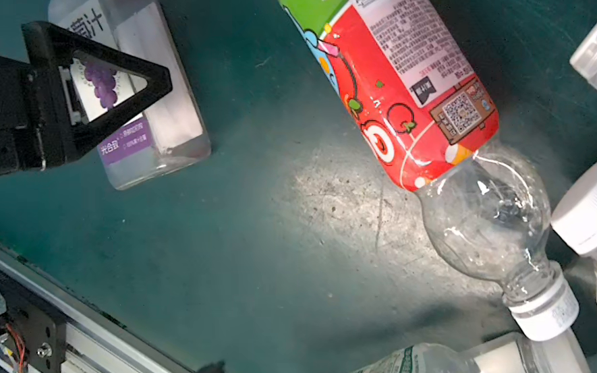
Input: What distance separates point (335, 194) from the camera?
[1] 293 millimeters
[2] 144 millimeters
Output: [1]
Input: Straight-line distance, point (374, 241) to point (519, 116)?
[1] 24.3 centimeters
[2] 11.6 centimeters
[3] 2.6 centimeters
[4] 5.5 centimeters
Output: [2]
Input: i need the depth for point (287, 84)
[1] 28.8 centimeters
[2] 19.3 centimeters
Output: [1]
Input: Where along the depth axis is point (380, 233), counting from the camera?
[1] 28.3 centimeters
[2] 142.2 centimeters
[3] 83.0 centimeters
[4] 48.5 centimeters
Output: [1]
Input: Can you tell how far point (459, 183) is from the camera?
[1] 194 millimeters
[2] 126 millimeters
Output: [1]
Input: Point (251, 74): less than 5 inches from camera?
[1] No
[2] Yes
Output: [1]
